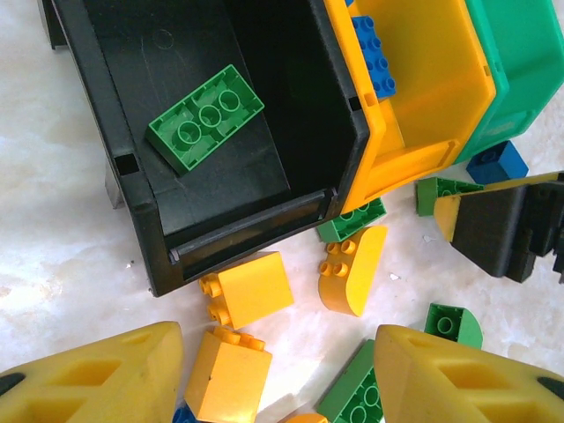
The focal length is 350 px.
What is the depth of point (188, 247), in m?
0.161
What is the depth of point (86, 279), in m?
0.181
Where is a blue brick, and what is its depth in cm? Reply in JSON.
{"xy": [500, 163], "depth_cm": 31.2}
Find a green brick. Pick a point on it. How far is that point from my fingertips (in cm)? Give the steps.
Where the fingertips would meet: at (279, 340), depth ~ 9.4 cm
Green brick: at (203, 121), depth ~ 19.3 cm
Ahead = object depth - fingertip depth = 19.3 - 9.4 = 9.9 cm
Right of the fingertips ~ -4.2 cm
Down from the fingertips ~ -8.6 cm
Straight-line distance = sqrt(ahead**2 + right**2 + down**2) = sqrt(9.9**2 + (-4.2)**2 + (-8.6)**2) = 13.8 cm
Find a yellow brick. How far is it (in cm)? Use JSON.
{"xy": [227, 378], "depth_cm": 17.8}
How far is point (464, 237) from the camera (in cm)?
23.5
